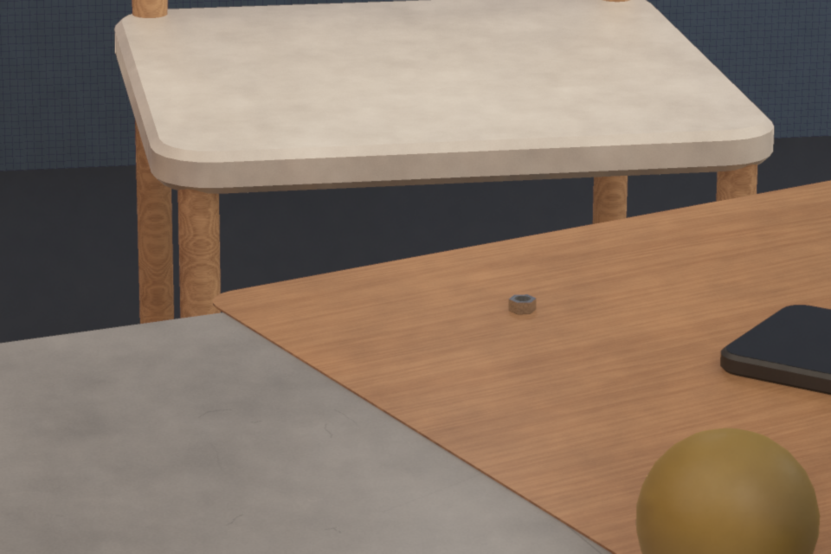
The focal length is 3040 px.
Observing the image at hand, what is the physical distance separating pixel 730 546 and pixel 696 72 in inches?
53.96

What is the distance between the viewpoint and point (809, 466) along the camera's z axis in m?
1.060

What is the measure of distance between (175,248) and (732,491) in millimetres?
2443

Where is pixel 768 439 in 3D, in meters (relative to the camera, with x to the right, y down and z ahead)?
(0.109, 0.050, 0.938)

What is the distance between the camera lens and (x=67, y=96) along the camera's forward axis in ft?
11.775

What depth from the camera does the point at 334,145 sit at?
2070mm

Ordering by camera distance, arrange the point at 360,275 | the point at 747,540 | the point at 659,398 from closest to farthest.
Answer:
1. the point at 747,540
2. the point at 659,398
3. the point at 360,275

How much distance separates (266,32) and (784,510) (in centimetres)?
149.0

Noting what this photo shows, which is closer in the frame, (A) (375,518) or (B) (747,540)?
(B) (747,540)

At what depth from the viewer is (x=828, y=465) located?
1060 mm

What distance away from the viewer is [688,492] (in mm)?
920

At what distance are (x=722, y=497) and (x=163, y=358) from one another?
31.1 cm

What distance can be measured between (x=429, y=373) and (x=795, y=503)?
0.820ft

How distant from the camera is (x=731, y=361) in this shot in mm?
1142

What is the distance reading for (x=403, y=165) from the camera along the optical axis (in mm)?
2076

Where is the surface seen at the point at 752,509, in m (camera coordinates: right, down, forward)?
(0.101, 0.070, 0.915)

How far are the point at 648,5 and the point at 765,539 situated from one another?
157.4 cm

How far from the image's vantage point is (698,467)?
923 mm

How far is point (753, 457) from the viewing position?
0.924 meters

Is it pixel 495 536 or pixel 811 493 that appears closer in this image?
pixel 811 493

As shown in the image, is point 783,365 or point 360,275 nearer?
point 783,365

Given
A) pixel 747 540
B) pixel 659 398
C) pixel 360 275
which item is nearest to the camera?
pixel 747 540

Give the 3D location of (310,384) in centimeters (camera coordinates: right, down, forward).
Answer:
(-3.9, 4.0, 113.5)
